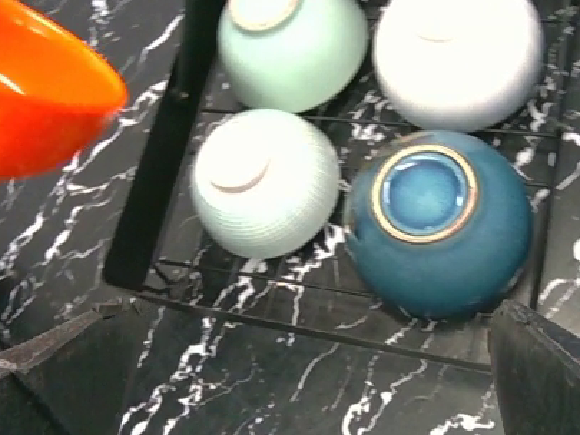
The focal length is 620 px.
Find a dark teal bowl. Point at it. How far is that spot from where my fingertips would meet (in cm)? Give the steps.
Where the fingertips would meet: pixel (310, 311), depth ≈ 14.9 cm
Dark teal bowl: pixel (437, 216), depth ≈ 34.7 cm
Forward = object depth - fingertip depth = 34.7 - 14.9 = 19.8 cm
Right of the fingertips ≈ 6.0 cm
Down from the fingertips ≈ -3.0 cm
Distance = √(forward² + right² + down²) = √(19.8² + 6.0² + (-3.0)²) = 20.9 cm
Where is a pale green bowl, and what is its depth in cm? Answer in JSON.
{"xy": [294, 23], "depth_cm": 43.2}
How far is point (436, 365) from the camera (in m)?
0.415
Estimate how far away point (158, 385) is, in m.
0.468
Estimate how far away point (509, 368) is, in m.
0.133
